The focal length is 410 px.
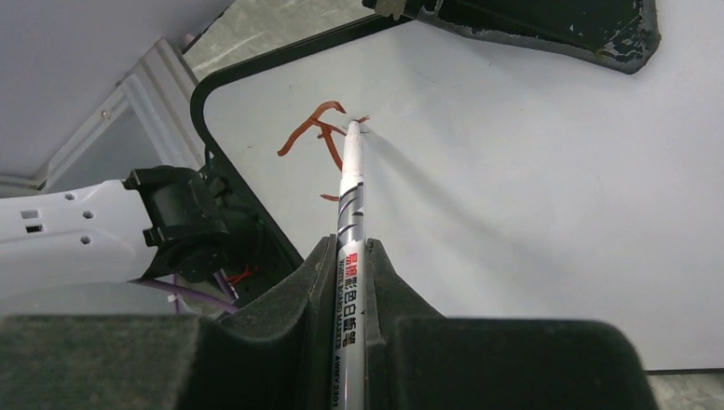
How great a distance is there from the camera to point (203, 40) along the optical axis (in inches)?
19.94

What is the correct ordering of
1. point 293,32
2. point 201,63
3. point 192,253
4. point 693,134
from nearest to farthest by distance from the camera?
point 693,134, point 192,253, point 293,32, point 201,63

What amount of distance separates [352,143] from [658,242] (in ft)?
0.542

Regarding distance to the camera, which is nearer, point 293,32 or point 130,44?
point 293,32

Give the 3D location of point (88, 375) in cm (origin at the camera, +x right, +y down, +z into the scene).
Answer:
(-2.1, 1.3, 3.1)

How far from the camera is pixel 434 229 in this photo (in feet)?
0.723

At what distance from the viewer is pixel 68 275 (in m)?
0.264

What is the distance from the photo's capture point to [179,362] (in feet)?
0.107

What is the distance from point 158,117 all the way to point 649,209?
20.62 inches

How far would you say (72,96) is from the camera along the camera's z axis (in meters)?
0.522

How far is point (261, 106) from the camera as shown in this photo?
0.560ft

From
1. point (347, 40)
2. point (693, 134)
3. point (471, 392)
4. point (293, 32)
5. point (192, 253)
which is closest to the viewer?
point (471, 392)

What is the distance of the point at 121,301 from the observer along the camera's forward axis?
496 millimetres

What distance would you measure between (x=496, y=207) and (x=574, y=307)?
91mm

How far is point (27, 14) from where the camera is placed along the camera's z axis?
0.417 metres

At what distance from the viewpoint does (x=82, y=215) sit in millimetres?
267

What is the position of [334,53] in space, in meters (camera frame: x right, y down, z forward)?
(-0.010, -0.057, 0.150)

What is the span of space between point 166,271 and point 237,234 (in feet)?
0.258

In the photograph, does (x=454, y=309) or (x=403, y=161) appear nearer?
(x=403, y=161)

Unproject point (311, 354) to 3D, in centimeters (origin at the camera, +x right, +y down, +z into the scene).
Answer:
(-0.9, 2.8, 7.7)

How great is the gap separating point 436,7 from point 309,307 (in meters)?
0.093

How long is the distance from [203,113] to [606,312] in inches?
9.81

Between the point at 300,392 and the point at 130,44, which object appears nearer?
the point at 300,392
